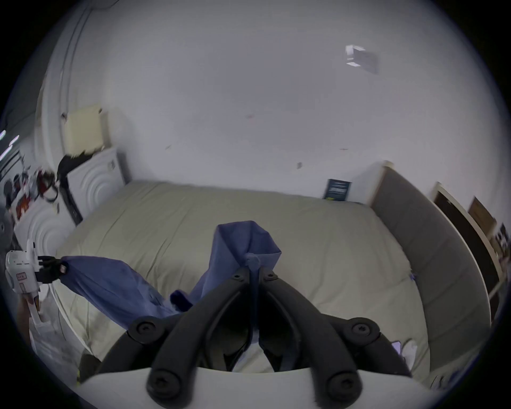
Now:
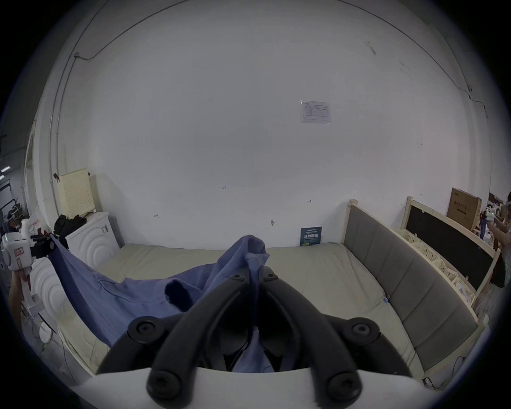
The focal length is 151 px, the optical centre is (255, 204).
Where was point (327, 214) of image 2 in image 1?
[359, 170]
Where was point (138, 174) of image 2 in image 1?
[153, 103]
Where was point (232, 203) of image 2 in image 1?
[256, 136]
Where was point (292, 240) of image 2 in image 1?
[316, 190]
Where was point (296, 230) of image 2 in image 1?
[322, 180]
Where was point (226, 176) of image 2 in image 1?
[253, 104]
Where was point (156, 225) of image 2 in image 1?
[166, 158]
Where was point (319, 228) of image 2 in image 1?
[348, 184]
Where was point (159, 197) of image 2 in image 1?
[173, 127]
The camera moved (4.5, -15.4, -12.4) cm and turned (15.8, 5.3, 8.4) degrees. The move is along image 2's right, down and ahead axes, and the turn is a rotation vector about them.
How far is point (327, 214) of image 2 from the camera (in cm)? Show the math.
In image 1: (359, 170)
Lens distortion: too large to triangulate
Estimated depth ≈ 110.7 cm
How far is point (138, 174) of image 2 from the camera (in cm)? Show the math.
In image 1: (153, 103)
Lens distortion: too large to triangulate
Estimated depth ≈ 102.9 cm
